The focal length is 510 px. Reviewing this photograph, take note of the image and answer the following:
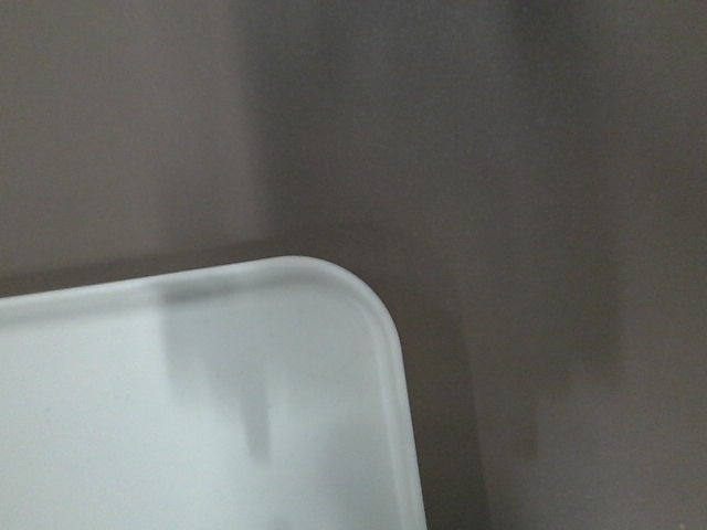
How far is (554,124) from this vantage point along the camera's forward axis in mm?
158

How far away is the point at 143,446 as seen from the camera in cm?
18.3

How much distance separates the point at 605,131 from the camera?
0.16 meters

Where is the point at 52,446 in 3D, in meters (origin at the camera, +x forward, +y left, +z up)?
(0.188, 0.111, -0.068)

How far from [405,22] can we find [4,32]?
143 millimetres

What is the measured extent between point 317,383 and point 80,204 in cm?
10.6

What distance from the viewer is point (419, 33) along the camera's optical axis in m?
0.16

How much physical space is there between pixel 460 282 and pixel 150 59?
12.9 cm

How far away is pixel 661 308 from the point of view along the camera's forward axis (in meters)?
0.16

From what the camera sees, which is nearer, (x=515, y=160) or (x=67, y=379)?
(x=515, y=160)

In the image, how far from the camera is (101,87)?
0.585 feet

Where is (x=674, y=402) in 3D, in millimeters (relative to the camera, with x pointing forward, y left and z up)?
(159, -100, -44)

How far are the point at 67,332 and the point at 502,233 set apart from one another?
0.512 feet

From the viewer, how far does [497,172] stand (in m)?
0.16

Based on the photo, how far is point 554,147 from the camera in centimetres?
15.8

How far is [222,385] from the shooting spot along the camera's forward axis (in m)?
0.18

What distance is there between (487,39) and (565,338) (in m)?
0.10

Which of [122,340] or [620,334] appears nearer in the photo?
[620,334]

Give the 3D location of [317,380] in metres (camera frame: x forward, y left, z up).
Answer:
(0.174, 0.013, -0.040)

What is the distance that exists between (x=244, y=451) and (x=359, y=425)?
0.136 feet
